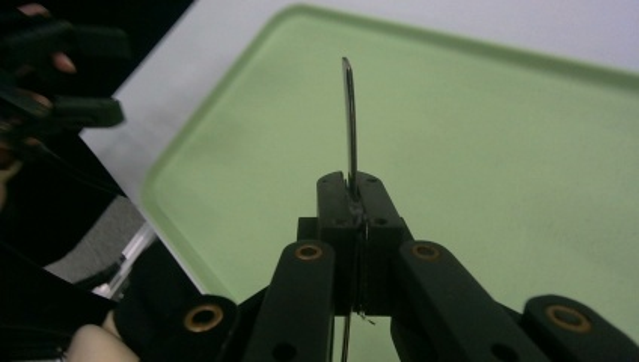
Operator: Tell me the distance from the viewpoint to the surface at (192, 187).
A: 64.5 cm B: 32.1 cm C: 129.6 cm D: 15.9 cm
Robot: B: 32.1 cm
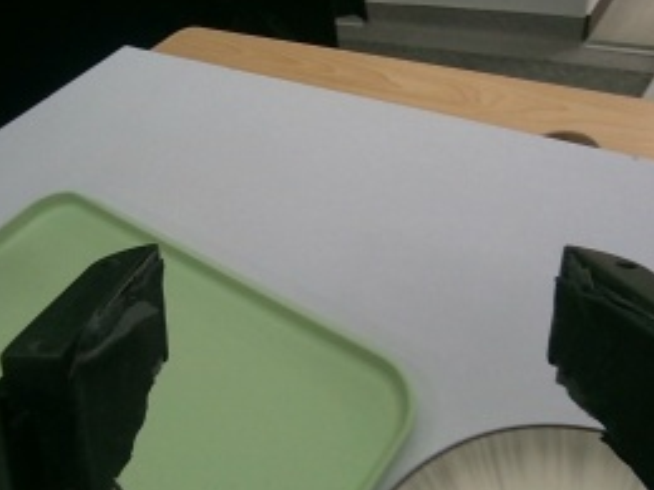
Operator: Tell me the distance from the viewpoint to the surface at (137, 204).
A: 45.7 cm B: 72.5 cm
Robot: A: 45.7 cm
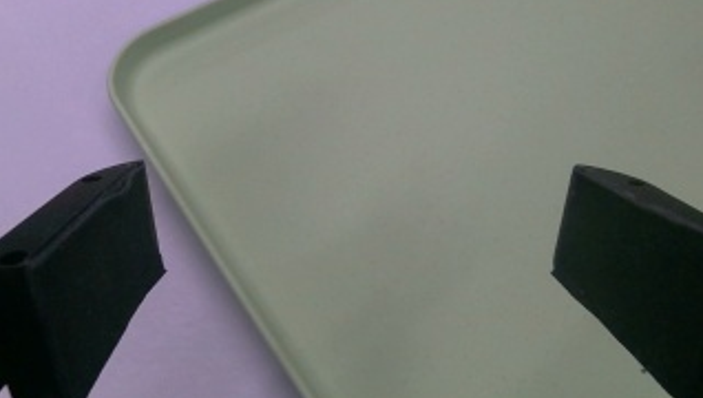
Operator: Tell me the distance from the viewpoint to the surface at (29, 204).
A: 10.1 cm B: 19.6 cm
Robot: B: 19.6 cm
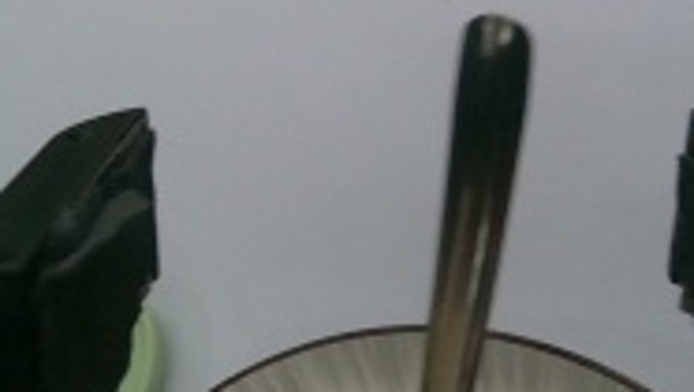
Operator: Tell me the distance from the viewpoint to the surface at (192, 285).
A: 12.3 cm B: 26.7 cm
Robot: B: 26.7 cm
